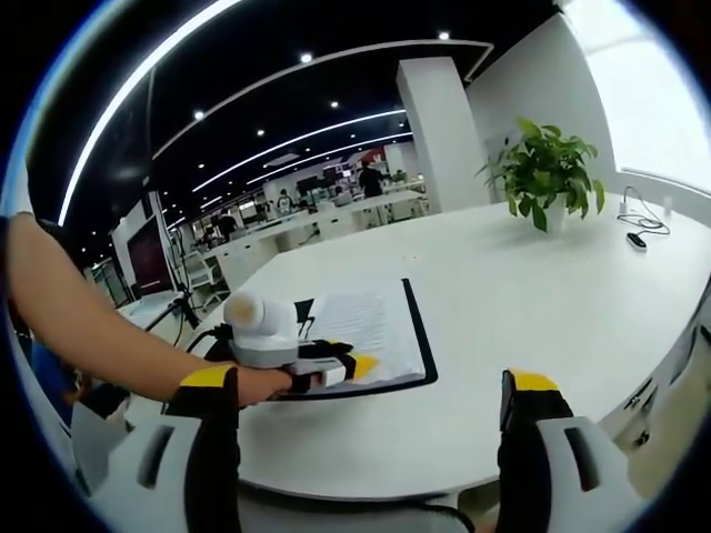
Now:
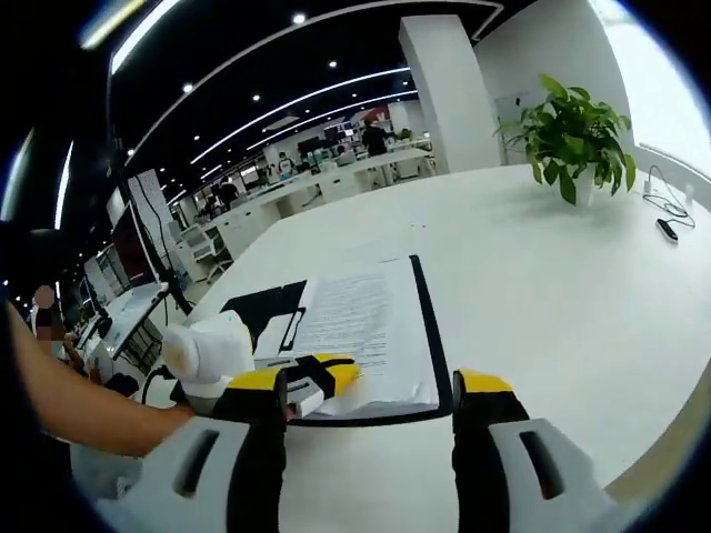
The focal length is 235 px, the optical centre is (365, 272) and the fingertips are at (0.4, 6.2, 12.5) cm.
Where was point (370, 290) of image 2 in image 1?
[369, 304]
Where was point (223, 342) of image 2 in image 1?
[282, 309]
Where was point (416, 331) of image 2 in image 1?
[407, 331]
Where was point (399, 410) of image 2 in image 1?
[397, 380]
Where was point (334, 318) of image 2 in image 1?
[339, 323]
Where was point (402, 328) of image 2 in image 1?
[396, 329]
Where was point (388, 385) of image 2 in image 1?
[386, 364]
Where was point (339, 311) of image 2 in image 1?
[343, 318]
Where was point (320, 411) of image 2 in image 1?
[332, 384]
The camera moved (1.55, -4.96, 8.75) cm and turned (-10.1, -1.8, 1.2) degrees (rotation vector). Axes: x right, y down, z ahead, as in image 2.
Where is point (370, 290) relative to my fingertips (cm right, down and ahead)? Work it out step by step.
Match in image 1: (369, 304)
Lens distortion: small
Corrected for the turn = (369, 304) rotated by (10.1, 1.8, -1.2) degrees = (377, 262)
Disparity in y = 262 - 290 = -28 px
Pixels from centre = 262 - 272 = -10 px
Depth = (focal length * move down - pixels from centre * move ahead) / disparity = (235 * (-4.96) - (-10) * 8.75) / (-28) = (-1165.6 - (-87.5)) / (-28) = -1078.1 / (-28) = 38.5 cm
Right of the camera = (x - centre x) * depth / focal length = (370 - 365) * 38.5 / 235 = 0.8 cm
Down from the camera = (y - centre y) * depth / focal length = (290 - 272) * 38.5 / 235 = 2.9 cm
From the fingertips = (right, down, depth) - fingertips = (0.8, 2.9, 38.5) - (0.4, 6.2, 12.5) = (0.4, -3.3, 26.0) cm
Would the fingertips close on that exact spot? no
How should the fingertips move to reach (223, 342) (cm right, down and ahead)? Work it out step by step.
Match in image 1: (282, 309)
Lens distortion: too large to triangulate
Depth by eye ~ 13.9 cm
Right of the camera ~ -10.0 cm
Down from the camera ~ 5.0 cm
From the fingertips = (right, down, depth) - fingertips = (-10.0, 5.0, 13.9) - (0.4, 6.2, 12.5) = (-10.4, -1.2, 1.4) cm
Would the fingertips close on that exact spot? no
